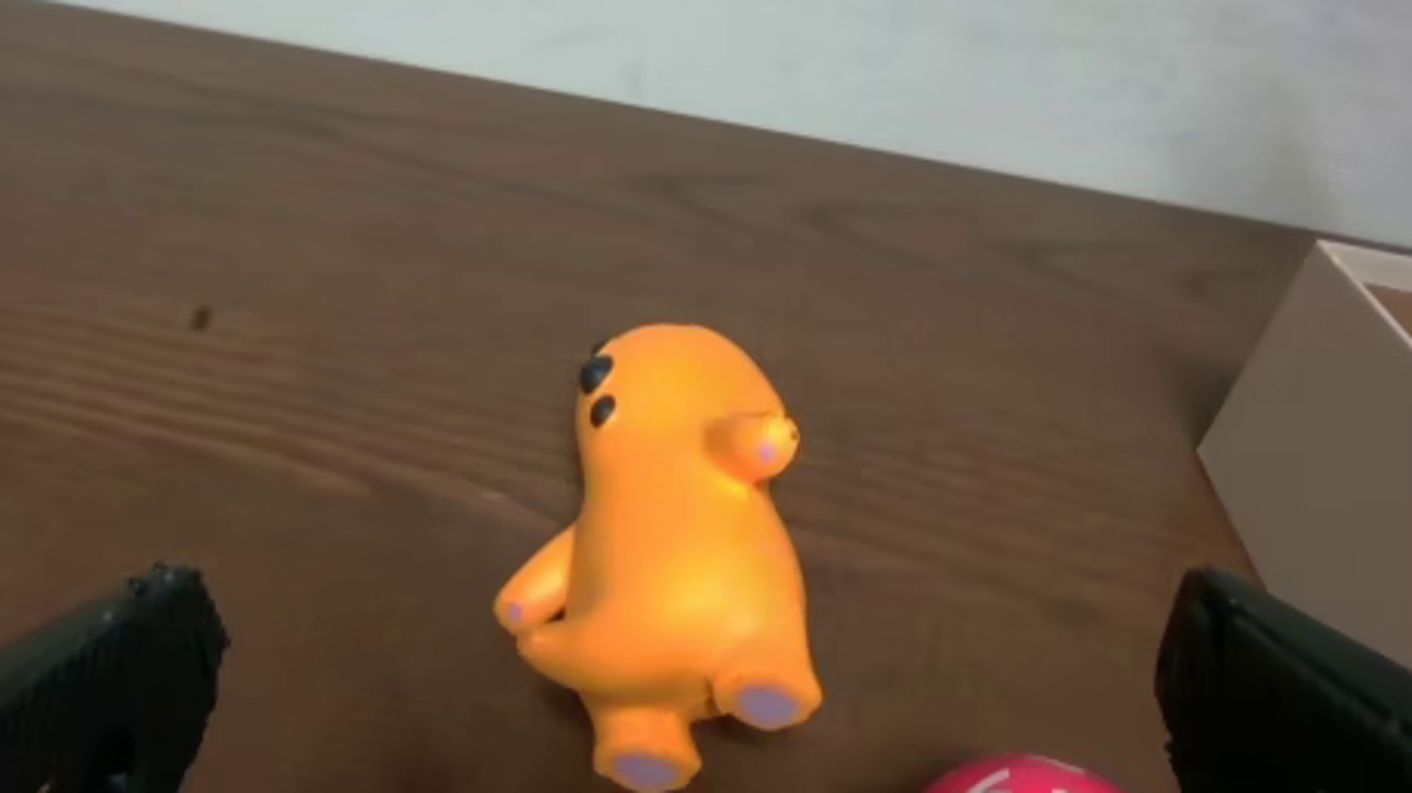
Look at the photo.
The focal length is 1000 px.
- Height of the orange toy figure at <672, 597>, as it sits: 7.6 cm
